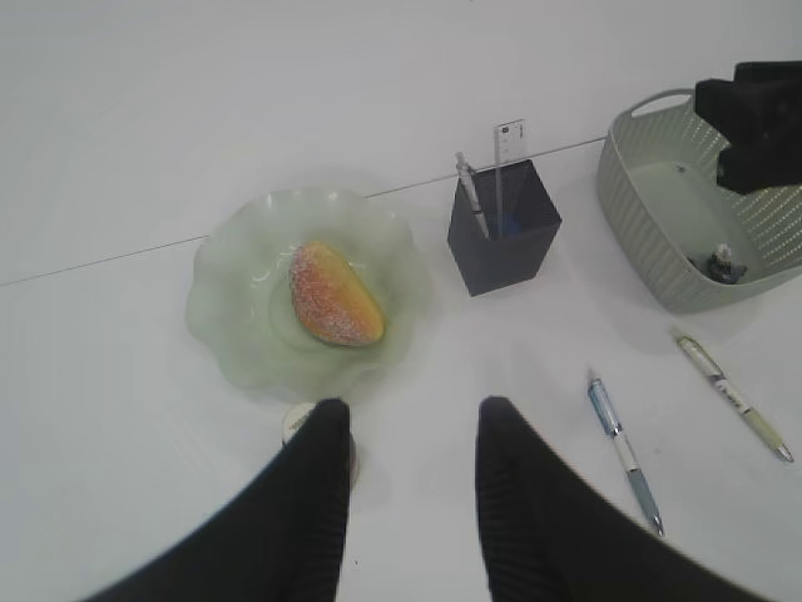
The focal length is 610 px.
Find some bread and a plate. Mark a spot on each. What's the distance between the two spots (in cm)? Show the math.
Bread: at (338, 310), depth ~ 55.1 cm
Plate: at (241, 312), depth ~ 59.6 cm
Offset in the image plane ~ 9.9 cm
Depth offset = 59.6 - 55.1 = 4.5 cm
Distance = sqrt(offset in the image plane**2 + depth offset**2) = sqrt(9.9**2 + 4.5**2) = 10.9 cm
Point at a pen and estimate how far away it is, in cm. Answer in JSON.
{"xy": [597, 394], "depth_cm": 57.8}
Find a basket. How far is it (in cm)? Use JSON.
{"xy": [669, 213], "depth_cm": 68.5}
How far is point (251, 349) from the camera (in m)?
0.58
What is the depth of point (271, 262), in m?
0.63
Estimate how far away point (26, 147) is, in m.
0.71
